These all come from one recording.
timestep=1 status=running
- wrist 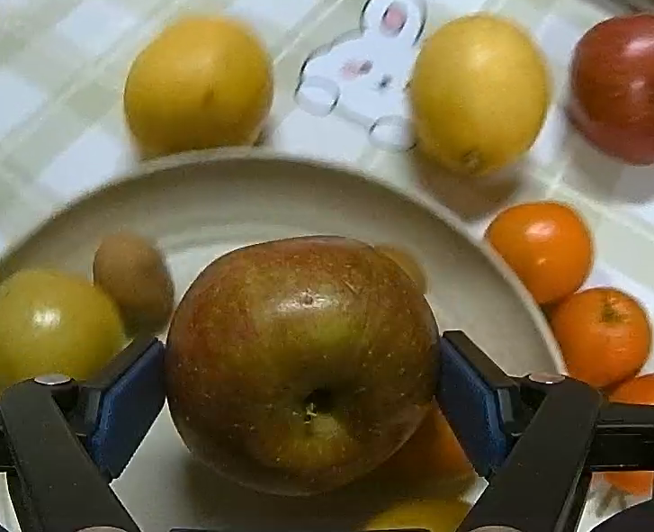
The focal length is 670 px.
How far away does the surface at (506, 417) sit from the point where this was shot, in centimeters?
10.7 cm.

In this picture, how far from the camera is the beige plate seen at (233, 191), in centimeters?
23.2 cm.

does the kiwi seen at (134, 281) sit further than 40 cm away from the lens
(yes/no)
No.

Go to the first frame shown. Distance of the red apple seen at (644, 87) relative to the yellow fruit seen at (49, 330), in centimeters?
22.3 cm.

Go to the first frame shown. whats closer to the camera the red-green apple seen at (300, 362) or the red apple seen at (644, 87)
The red-green apple.

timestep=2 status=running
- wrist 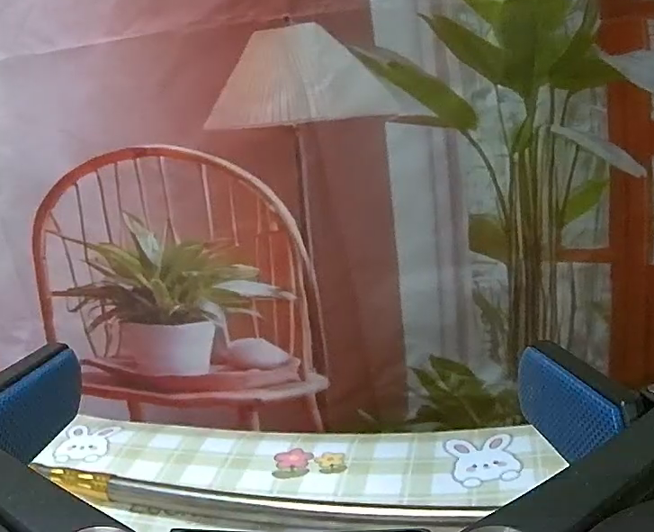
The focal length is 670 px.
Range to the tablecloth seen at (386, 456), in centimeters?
69.8 cm.

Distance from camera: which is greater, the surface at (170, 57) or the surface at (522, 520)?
The surface at (170, 57).

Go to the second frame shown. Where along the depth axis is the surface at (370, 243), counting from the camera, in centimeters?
86.0 cm.

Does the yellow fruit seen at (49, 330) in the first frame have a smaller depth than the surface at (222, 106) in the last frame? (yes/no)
Yes.

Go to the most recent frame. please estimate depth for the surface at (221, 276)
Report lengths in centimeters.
89.7 cm.

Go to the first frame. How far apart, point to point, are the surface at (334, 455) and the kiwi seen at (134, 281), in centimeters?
9.9 cm.

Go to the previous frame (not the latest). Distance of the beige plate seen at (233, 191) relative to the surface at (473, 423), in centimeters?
14.0 cm.

